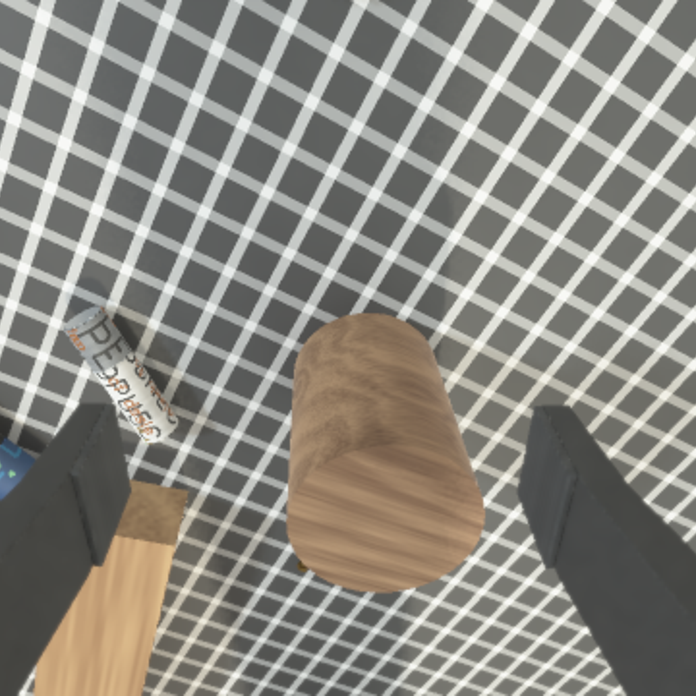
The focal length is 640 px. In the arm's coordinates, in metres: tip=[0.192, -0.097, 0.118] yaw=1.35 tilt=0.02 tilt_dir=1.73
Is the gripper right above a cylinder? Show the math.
Cylinder: at (377, 461)
Where the gripper would land: (318, 243)
Offset right in the image ≈ 0.013 m
Offset up in the image ≈ -0.030 m
Image right, in the arm's axes = (cos(yaw), sin(yaw)) = (cos(1.35), sin(1.35)) = (0.219, 0.976)
Image up, in the arm's axes = (-sin(yaw), cos(yaw)) = (-0.976, 0.219)
Move = offset right * image right + offset up * image up = 0.013 * (0.219, 0.976) + (-0.030) * (-0.976, 0.219) = (0.032, 0.006) m
Goal = tip + move = (0.192, -0.097) + (0.032, 0.006) = (0.224, -0.091) m
Distance to move = sqrt(0.032^2 + 0.006^2) = 0.033 m
Lined up (within 0.02 m)? 0.033 >= 0.02, so no
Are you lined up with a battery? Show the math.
Battery: at (120, 374)
Where the gripper would land: (318, 243)
Offset right in the image ≈ -0.066 m
Offset up in the image ≈ -0.040 m
Image right, in the arm's axes = (cos(yaw), sin(yaw)) = (cos(1.35), sin(1.35)) = (0.219, 0.976)
Image up, in the arm's axes = (-sin(yaw), cos(yaw)) = (-0.976, 0.219)
Move = offset right * image right + offset up * image up = -0.066 * (0.219, 0.976) + (-0.040) * (-0.976, 0.219) = (0.025, -0.073) m
Goal = tip + move = (0.192, -0.097) + (0.025, -0.073) = (0.217, -0.170) m
Distance to move = sqrt(0.025^2 + (-0.073)^2) = 0.077 m
Lined up (within 0.02 m)? 0.077 >= 0.02, so no
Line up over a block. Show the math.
Block: at (116, 604)
Where the gripper would land: (318, 243)
Offset right in the image ≈ -0.078 m
Offset up in the image ≈ -0.133 m
Image right, in the arm's axes = (cos(yaw), sin(yaw)) = (cos(1.35), sin(1.35)) = (0.219, 0.976)
Image up, in the arm's axes = (-sin(yaw), cos(yaw)) = (-0.976, 0.219)
Move = offset right * image right + offset up * image up = -0.078 * (0.219, 0.976) + (-0.133) * (-0.976, 0.219) = (0.113, -0.105) m
Goal = tip + move = (0.192, -0.097) + (0.113, -0.105) = (0.305, -0.202) m
Distance to move = sqrt(0.113^2 + (-0.105)^2) = 0.154 m
Lined up before the move (within 0.02 m)? 0.154 >= 0.02, so no
